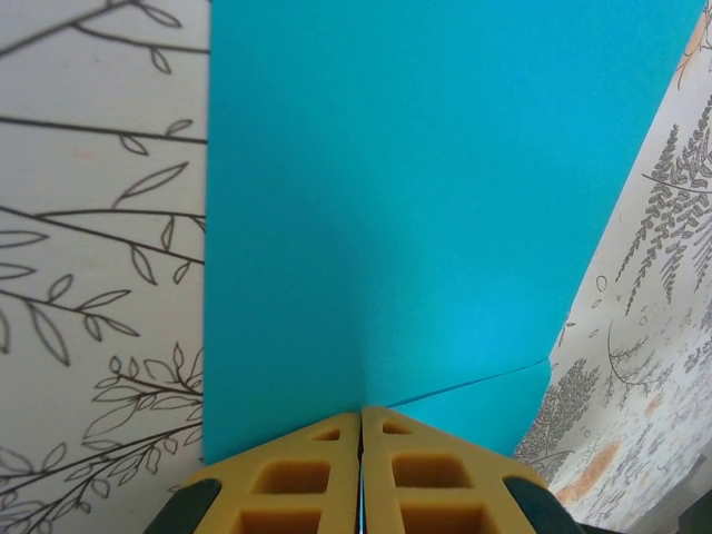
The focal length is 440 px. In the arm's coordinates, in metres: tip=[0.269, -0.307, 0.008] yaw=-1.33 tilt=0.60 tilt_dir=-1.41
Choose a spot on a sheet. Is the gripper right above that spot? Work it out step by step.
Sheet: at (423, 200)
Where the gripper would land: (357, 426)
Gap right in the picture ≈ 0.014 m
Gap up in the picture ≈ 0.048 m
Picture right, in the arm's axes = (cos(yaw), sin(yaw)) = (cos(-1.33), sin(-1.33)) = (0.238, -0.971)
Picture up, in the arm's axes = (-sin(yaw), cos(yaw)) = (0.971, 0.238)
Move = gap right · picture right + gap up · picture up = 0.014 · (0.238, -0.971) + 0.048 · (0.971, 0.238) = (0.050, -0.002) m
New position = tip + move = (0.269, -0.307) + (0.050, -0.002) = (0.319, -0.309) m
Length of the move = √(0.050² + (-0.002)²) = 0.050 m
Lined up (within 0.02 m)? 0.050 ≥ 0.02, so no
